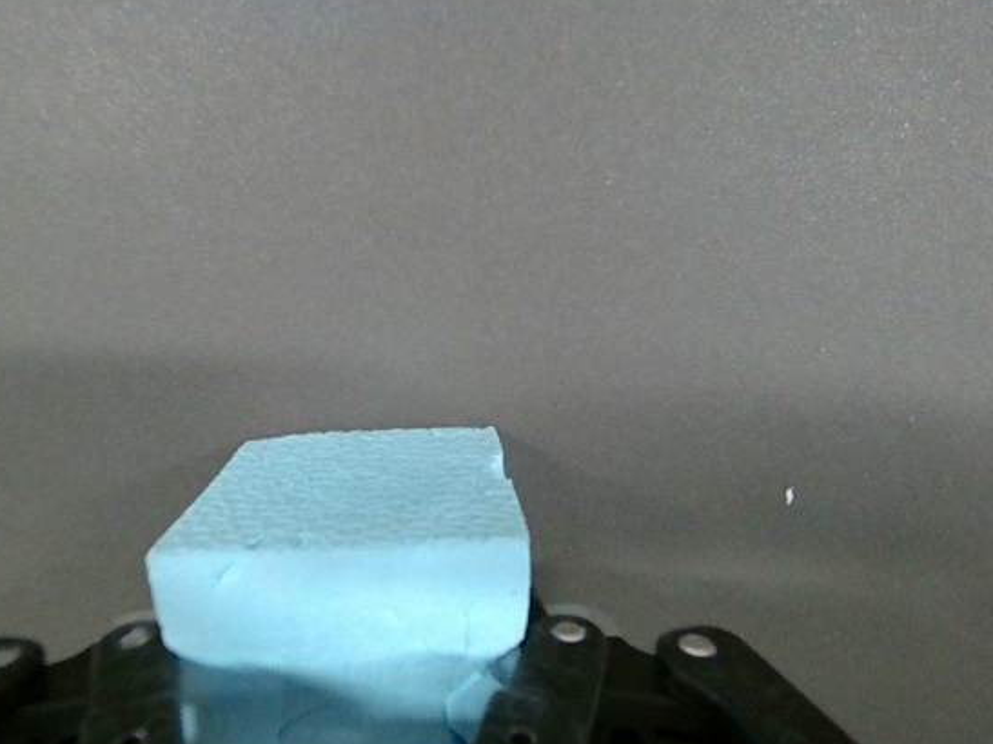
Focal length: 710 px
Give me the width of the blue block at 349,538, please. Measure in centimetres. ~5.6 cm
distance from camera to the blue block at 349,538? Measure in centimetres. ~10.6 cm
